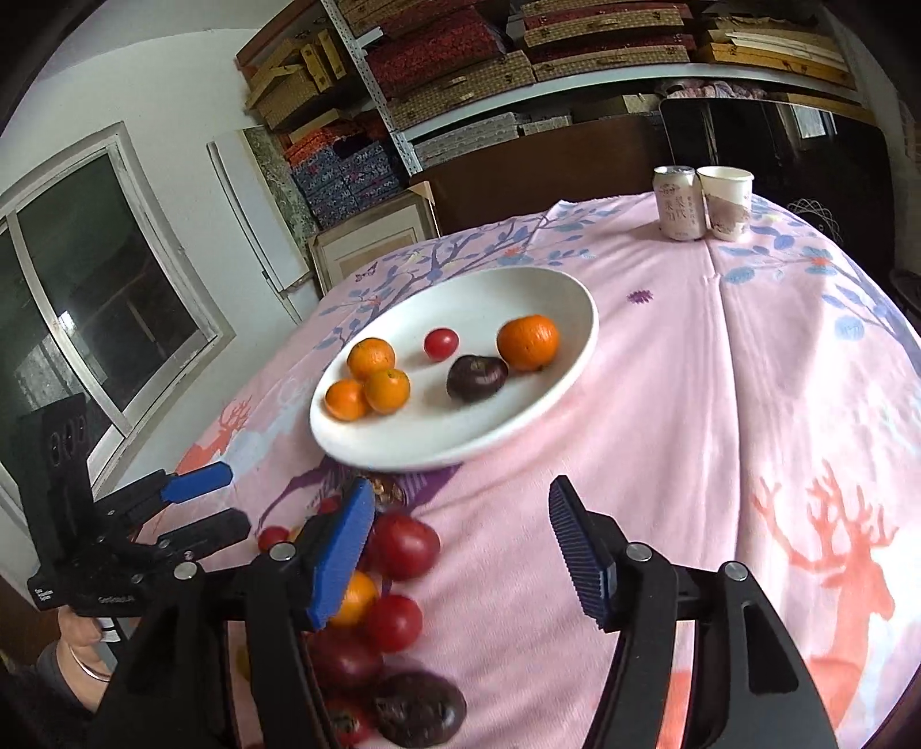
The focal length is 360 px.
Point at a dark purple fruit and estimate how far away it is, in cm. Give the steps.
Location: (476, 377)
Endpoints: (446, 379), (506, 379)
Apparent span = 506 - 446 = 60 px
Real span ≈ 4.4 cm
Distance from the camera = focal length × real span / apparent span = 360 × 4.4 / 60 = 26.4 cm
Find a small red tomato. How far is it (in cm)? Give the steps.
Location: (441, 344)
Endpoints: (426, 353), (456, 333)
Apparent span = √((456 - 426)² + (353 - 333)²) = 36 px
Real span ≈ 3.2 cm
Distance from the camera = focal length × real span / apparent span = 360 × 3.2 / 36 = 32.0 cm
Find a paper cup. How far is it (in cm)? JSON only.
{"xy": [727, 201], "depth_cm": 27.7}
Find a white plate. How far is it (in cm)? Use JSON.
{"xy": [441, 423], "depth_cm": 26.3}
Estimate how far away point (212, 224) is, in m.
1.068
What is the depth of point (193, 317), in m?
1.112
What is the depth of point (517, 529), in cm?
18.2
